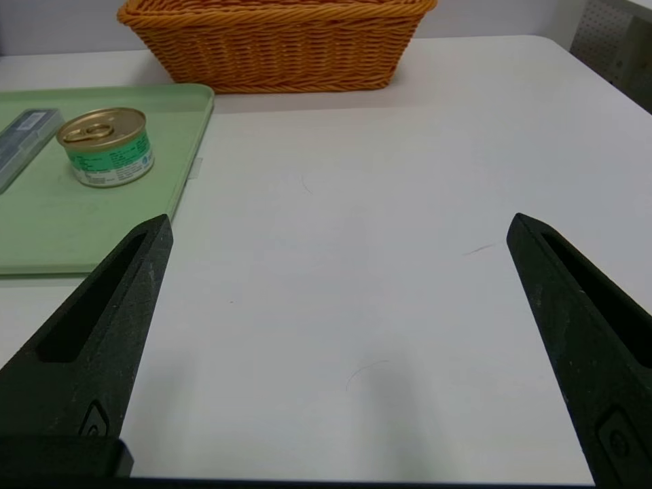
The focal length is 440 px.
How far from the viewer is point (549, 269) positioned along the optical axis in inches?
3.96

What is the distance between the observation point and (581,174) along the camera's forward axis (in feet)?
1.102

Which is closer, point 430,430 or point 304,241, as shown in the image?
point 430,430

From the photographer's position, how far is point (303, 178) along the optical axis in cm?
33.5

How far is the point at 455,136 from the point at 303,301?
22.1 cm

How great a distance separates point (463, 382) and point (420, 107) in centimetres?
29.1

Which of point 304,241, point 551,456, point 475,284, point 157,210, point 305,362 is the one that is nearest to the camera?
point 551,456

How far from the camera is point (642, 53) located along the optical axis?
79.0cm

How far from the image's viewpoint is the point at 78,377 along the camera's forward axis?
0.067m

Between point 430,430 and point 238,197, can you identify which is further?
point 238,197

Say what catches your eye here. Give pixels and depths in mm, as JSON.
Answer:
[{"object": "tray", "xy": [32, 231], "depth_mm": 288}, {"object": "can", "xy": [106, 146], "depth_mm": 303}]

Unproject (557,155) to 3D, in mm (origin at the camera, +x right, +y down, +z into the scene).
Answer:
(182, -70, 356)

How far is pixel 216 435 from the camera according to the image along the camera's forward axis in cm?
18.7

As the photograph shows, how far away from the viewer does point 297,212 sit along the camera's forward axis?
0.998ft

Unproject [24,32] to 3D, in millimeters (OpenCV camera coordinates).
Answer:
(-397, -280, 553)

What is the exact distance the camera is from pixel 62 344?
0.076 meters

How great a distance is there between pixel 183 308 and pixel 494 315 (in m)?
0.168

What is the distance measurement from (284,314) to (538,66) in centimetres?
43.0
